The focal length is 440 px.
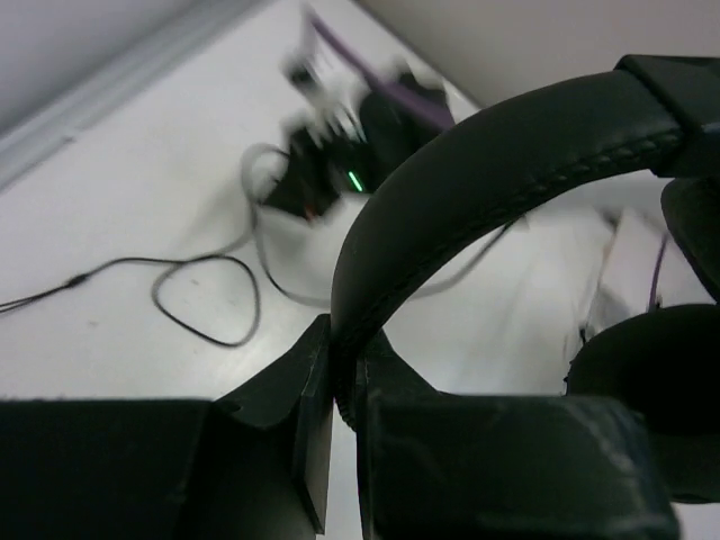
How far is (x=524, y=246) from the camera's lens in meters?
0.703

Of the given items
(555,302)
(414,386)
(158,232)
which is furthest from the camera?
(555,302)

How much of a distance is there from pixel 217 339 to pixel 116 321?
103 mm

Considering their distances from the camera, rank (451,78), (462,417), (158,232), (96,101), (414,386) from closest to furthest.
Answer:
(462,417) < (414,386) < (158,232) < (96,101) < (451,78)

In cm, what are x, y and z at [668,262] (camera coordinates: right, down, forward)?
(56.7, -2.5, 80.7)

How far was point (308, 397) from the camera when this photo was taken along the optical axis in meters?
0.081

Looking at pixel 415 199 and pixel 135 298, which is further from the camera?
pixel 135 298

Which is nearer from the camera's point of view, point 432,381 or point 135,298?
point 135,298

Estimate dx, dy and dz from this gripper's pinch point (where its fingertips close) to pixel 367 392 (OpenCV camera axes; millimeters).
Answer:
(7, 5, -68)

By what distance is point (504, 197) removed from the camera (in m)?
0.082

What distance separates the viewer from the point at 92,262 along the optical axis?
0.462m

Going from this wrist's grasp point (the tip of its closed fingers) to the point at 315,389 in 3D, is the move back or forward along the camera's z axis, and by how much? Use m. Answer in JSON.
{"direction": "back", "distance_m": 0.061}

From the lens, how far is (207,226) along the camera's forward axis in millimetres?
521

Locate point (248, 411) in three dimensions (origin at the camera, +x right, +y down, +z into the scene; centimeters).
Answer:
(-1.9, 2.2, 7.1)

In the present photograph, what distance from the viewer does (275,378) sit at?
91 mm

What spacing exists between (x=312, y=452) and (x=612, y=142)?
79 mm

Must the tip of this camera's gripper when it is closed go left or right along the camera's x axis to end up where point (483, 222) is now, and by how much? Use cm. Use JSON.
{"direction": "right", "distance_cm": 2.9}

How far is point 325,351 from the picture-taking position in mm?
111

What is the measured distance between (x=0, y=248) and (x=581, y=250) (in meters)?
0.800

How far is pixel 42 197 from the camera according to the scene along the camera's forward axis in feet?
1.522

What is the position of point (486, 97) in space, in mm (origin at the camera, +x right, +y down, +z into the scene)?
(229, -331, 810)

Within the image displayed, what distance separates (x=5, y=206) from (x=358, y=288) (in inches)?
20.10

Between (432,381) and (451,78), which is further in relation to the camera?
(451,78)

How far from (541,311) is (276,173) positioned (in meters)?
0.441

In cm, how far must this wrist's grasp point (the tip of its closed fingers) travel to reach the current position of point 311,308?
39.2

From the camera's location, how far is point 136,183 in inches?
19.92

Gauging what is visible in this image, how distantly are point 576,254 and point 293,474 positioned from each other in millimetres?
775
